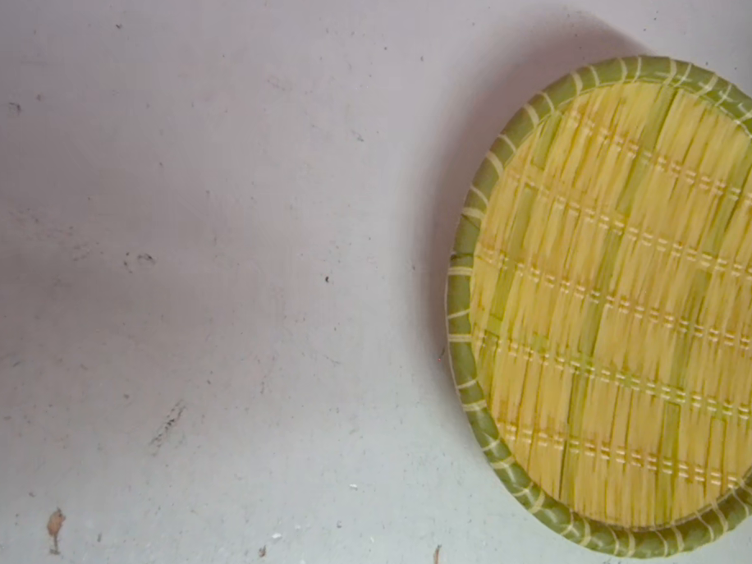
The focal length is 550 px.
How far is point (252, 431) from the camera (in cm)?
17.0
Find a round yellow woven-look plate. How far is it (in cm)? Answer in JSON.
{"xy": [641, 224], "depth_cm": 22.5}
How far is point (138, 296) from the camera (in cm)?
15.3
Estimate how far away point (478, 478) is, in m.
0.214
